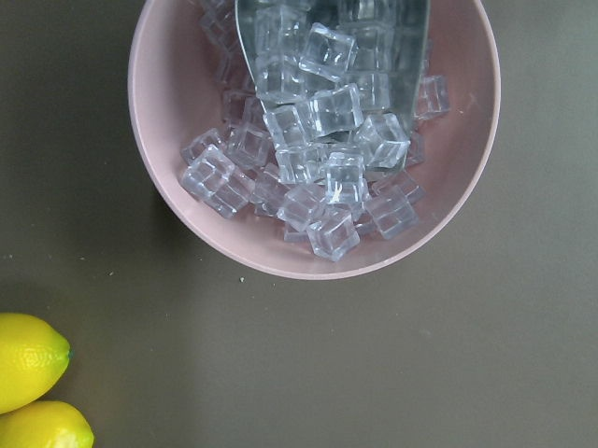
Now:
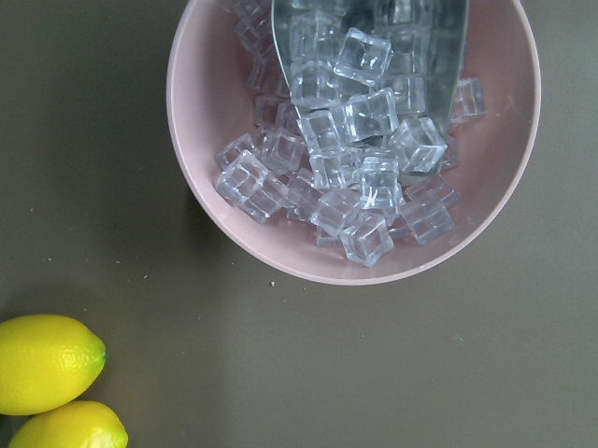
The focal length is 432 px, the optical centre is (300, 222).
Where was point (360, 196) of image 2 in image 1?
[325, 191]
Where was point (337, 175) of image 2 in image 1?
[303, 171]
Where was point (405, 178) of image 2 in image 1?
[370, 174]
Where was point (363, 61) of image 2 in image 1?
[327, 56]
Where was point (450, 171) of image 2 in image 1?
[415, 167]
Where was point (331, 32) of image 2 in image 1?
[296, 27]
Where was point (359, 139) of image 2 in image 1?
[324, 134]
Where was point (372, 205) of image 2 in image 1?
[337, 200]
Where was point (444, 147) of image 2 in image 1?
[407, 142]
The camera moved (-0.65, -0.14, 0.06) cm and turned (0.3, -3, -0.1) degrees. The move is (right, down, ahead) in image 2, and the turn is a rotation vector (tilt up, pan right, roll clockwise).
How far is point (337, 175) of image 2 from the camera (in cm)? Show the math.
Match in image 1: (303, 171)
Lens distortion: small
With the camera's turn undone = (303, 171) rotated by (-0.3, 3, 0.1) degrees = (326, 173)
Shift in x = 326 - 337 = -11 px
Pixels from centre = 326 - 300 = 26 px
Depth = (focal length × move right - pixels from centre × move ahead) / shift = (432 × (-0.65) - 26 × 0.06) / (-11) = (-280.8 - 1.56) / (-11) = -282.36 / (-11) = 25.7 cm
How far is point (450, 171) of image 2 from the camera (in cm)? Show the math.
Match in image 1: (415, 167)
Lens distortion: small
With the camera's turn undone = (415, 167) rotated by (-0.3, 3, 0.1) degrees = (440, 169)
Shift in x = 440 - 450 = -10 px
Pixels from centre = 440 - 300 = 140 px
Depth = (focal length × move right - pixels from centre × move ahead) / shift = (432 × (-0.65) - 140 × 0.06) / (-10) = (-280.8 - 8.4) / (-10) = -289.2 / (-10) = 28.9 cm
